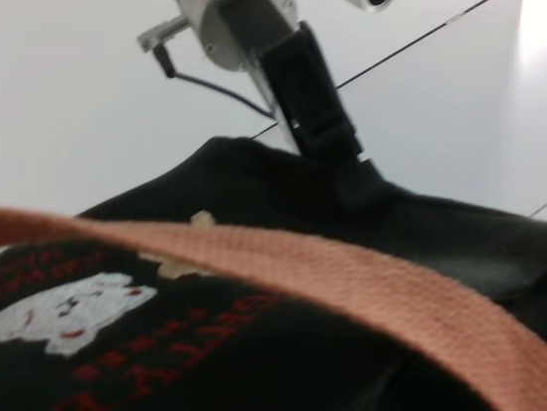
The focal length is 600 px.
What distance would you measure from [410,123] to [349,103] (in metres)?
0.101

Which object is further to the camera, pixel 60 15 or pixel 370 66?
pixel 370 66

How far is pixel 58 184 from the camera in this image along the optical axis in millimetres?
830

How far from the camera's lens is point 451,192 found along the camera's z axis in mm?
737

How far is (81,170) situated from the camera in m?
0.835

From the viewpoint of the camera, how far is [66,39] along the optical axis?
74.2cm

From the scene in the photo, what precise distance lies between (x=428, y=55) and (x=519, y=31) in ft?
0.464

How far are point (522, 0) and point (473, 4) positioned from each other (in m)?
0.077

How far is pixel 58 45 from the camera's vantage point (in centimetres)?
74.1

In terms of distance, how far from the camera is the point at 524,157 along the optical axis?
74.5 centimetres

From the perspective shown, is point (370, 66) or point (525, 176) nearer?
point (525, 176)

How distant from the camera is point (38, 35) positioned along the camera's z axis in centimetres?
72.5

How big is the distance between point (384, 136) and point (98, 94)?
1.269 ft

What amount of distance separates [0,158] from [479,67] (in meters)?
0.667

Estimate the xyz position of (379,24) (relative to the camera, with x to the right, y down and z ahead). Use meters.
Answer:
(0.160, -0.273, 0.905)

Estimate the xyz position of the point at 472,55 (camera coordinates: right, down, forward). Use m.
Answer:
(0.294, -0.221, 0.888)

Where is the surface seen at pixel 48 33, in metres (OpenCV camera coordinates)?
(-0.268, -0.206, 0.729)

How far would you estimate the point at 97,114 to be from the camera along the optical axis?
80.7cm

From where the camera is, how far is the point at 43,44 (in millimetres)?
733

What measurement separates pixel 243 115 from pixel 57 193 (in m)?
0.286
